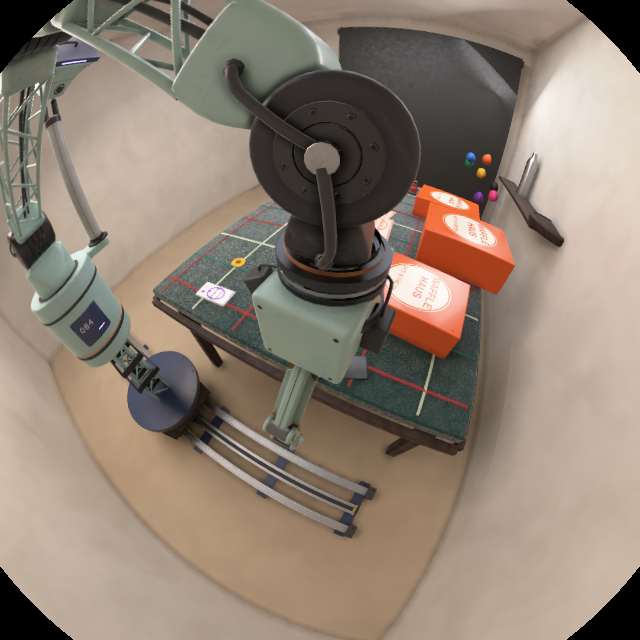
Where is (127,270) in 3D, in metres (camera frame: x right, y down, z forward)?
(-2.167, -0.557, 2.102)

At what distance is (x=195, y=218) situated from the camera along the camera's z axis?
2.739 metres

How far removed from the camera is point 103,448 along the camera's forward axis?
1.026 metres

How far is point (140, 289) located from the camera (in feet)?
6.461

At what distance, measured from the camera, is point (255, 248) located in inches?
41.52

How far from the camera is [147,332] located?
1647 millimetres

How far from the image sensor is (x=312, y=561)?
2.574ft

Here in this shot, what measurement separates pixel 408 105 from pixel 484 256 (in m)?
2.263

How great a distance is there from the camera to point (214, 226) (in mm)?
2646

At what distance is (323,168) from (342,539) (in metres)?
1.405

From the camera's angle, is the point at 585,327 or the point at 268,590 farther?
the point at 268,590

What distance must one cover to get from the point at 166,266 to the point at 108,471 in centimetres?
200.7

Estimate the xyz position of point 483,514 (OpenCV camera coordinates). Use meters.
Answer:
(0.734, 0.874, 0.664)

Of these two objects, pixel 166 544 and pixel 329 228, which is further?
pixel 166 544

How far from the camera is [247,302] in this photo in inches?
33.23

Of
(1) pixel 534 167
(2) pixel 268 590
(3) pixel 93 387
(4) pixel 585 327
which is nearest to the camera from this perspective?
(4) pixel 585 327

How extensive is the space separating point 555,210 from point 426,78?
1.919 metres

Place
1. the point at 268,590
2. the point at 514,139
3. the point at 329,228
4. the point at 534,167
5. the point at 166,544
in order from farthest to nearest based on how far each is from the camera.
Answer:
the point at 514,139 → the point at 534,167 → the point at 166,544 → the point at 268,590 → the point at 329,228

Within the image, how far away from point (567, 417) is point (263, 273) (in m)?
1.063

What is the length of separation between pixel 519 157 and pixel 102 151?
4045 mm

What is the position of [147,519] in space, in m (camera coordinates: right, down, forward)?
(-1.000, 1.157, 0.811)

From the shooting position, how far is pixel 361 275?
155 mm

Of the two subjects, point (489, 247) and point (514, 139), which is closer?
point (489, 247)
